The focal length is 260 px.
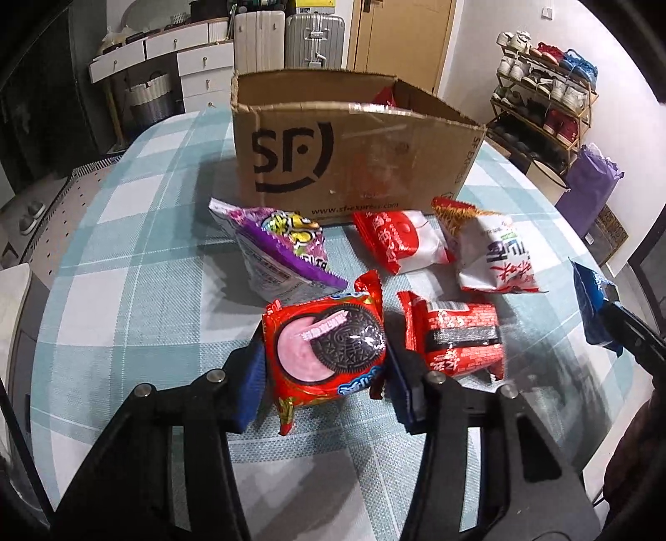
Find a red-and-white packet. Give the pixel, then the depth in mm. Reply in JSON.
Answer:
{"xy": [399, 239], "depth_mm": 213}

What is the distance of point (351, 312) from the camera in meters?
0.108

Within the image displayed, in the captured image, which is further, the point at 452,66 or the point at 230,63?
the point at 452,66

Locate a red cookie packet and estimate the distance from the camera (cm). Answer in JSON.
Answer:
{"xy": [326, 346], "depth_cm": 9.9}

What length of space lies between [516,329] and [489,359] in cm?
8.7

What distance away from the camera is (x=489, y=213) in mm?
195

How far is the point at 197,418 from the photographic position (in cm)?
5.4

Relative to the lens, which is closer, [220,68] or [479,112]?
[220,68]

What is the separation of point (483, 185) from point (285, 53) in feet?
6.109

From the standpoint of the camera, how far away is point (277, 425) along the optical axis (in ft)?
0.457

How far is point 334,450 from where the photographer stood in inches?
5.19

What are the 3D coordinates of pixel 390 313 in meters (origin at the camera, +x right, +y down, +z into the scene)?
(0.052, 0.042, 0.201)

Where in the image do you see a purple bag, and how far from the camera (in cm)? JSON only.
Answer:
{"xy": [279, 249], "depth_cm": 14.1}

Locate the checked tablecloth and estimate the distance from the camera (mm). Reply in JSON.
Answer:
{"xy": [137, 266], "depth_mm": 206}

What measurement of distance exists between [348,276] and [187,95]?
6.652 ft

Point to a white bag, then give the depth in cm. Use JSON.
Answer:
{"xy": [491, 249], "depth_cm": 16.9}

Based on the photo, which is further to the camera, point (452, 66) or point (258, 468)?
point (452, 66)

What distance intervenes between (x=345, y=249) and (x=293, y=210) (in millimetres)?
61

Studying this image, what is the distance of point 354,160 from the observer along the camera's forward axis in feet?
0.647

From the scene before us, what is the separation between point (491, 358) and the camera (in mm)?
145

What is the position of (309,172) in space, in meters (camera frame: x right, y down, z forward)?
(-0.013, -0.072, 0.197)

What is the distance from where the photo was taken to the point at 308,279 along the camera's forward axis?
0.559 ft

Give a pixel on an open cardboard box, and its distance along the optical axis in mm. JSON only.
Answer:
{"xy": [346, 154], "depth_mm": 191}
